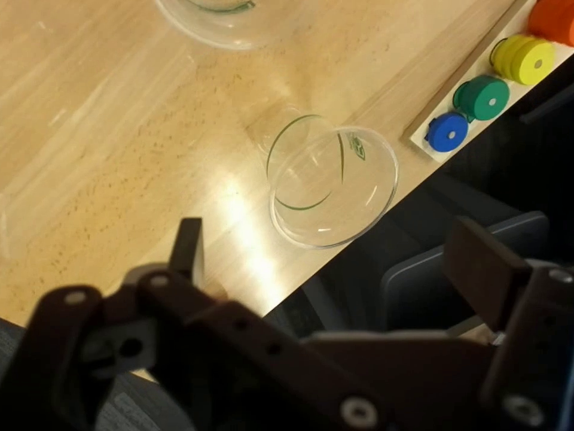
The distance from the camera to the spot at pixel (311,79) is 14.5in.
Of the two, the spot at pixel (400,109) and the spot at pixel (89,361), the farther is the spot at pixel (400,109).
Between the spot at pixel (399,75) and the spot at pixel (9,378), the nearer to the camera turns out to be the spot at pixel (9,378).
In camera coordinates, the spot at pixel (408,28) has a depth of 14.7in.
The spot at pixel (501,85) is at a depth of 15.8in.
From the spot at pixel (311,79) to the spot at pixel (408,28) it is 3.6in.
